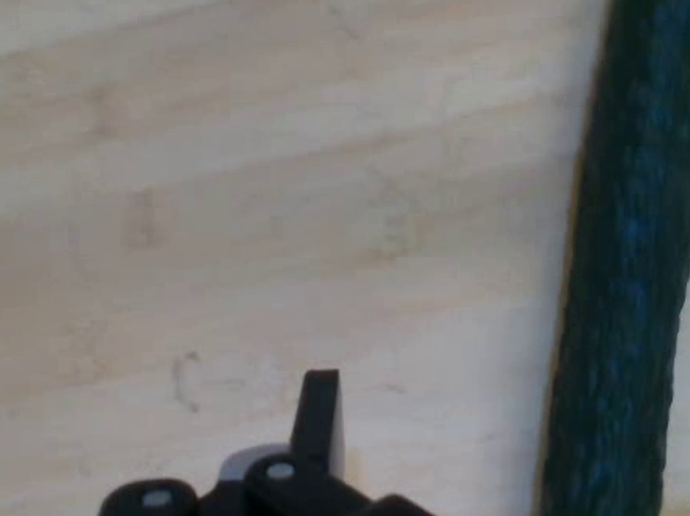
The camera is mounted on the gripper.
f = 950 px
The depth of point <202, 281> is 36 cm.
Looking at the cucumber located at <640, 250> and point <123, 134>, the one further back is point <123, 134>.
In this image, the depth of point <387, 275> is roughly 34 cm.
